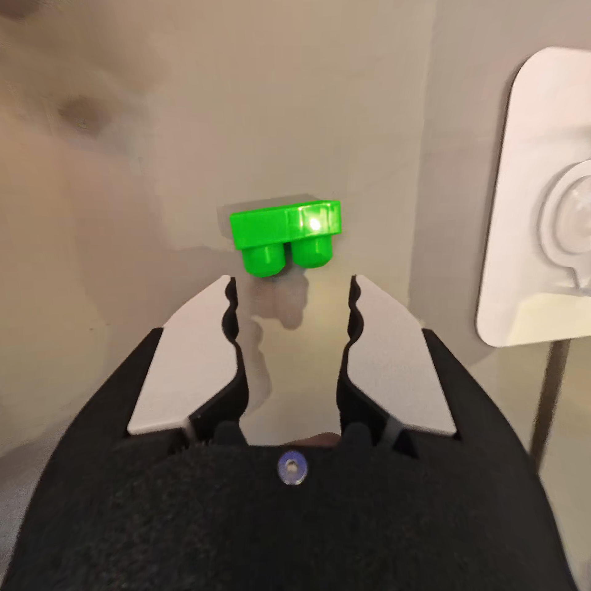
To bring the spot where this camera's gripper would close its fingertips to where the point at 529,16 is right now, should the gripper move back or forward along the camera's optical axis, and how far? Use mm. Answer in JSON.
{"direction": "forward", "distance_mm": 27}

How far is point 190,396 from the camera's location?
66 millimetres

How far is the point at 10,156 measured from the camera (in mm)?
136

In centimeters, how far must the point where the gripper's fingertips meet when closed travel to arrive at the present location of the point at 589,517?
52.6

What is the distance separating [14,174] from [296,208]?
0.158 m

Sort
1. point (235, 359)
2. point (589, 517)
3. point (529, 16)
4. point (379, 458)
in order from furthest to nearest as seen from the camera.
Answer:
point (589, 517) → point (529, 16) → point (235, 359) → point (379, 458)

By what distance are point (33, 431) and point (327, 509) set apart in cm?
23.4

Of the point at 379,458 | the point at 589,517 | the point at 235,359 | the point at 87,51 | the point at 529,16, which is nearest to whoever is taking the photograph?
the point at 379,458

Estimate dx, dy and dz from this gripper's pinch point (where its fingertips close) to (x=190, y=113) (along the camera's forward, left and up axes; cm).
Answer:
(0.4, 6.1, 9.8)

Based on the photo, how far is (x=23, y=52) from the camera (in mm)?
127

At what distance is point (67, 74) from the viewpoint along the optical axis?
13.2 cm

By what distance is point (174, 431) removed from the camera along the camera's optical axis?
59mm

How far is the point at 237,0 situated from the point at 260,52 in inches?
1.01

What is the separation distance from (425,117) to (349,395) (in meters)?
0.198

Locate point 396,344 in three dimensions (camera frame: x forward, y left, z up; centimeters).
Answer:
(8.3, -3.4, -1.6)

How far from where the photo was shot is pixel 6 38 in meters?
0.125

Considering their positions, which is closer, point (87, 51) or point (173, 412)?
point (173, 412)

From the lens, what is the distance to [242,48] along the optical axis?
14.4cm

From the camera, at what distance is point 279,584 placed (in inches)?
1.44

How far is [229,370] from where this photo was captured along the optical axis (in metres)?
0.073

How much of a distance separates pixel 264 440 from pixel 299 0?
302mm

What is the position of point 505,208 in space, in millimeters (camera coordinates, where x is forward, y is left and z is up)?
(197, -166, 69)

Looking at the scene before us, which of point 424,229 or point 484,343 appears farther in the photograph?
point 484,343

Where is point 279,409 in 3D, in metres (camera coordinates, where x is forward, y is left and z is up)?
(0.205, 0.013, -0.094)

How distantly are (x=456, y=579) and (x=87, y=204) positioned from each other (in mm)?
208

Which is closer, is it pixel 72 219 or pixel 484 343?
pixel 72 219

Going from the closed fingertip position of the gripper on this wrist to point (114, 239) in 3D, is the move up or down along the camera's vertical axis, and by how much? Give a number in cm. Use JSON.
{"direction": "up", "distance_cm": 2.5}
